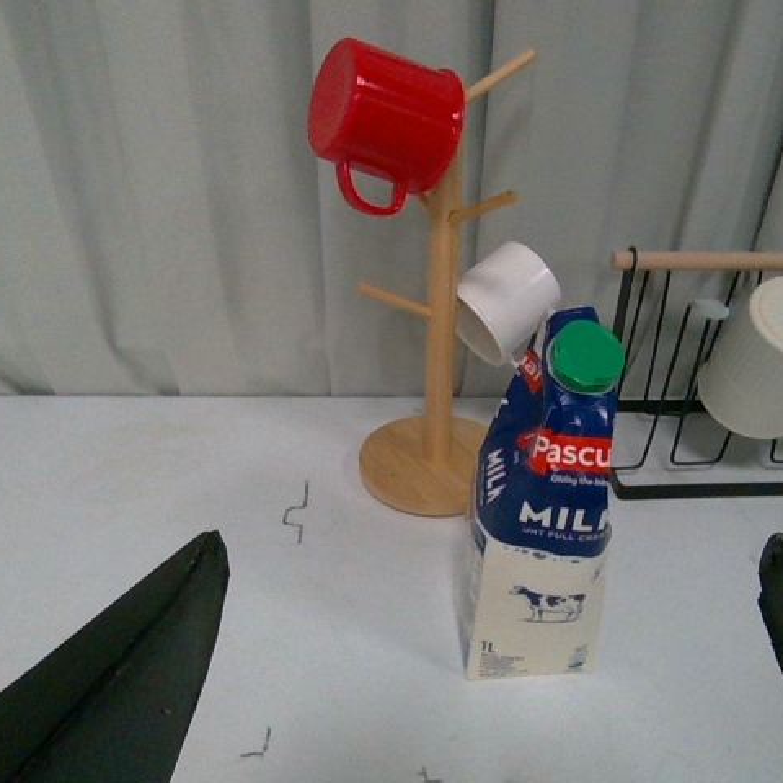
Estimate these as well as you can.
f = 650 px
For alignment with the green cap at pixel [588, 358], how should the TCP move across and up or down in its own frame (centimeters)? Move 6.0 cm to the right and 5.0 cm down.
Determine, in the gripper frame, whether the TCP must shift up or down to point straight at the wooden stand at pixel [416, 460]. Shift down.
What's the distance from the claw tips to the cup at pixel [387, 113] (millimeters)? 308 mm, roughly.
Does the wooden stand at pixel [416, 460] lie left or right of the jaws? I'd say left.
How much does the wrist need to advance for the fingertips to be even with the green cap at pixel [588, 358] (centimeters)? 16.6 cm along the approach axis.
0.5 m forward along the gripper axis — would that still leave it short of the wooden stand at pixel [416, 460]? No.
